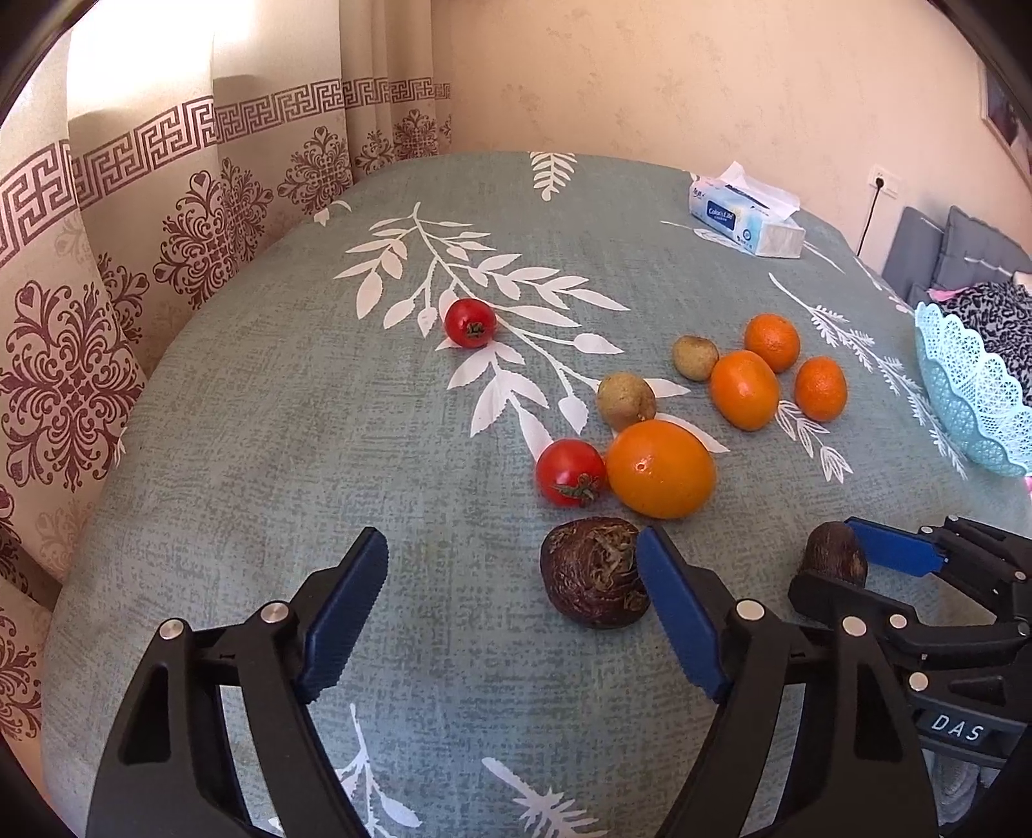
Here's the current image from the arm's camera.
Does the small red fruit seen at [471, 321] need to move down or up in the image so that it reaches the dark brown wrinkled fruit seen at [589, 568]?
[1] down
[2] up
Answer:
1
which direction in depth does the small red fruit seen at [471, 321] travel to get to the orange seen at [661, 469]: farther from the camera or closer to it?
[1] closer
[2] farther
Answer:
1
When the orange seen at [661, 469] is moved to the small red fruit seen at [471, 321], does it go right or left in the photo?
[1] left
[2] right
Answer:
1
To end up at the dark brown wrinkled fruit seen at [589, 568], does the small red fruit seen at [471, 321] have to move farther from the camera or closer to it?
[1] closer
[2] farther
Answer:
1
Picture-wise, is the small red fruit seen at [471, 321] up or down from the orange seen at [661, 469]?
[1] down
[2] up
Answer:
2
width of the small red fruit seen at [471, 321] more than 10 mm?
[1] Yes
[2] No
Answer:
1
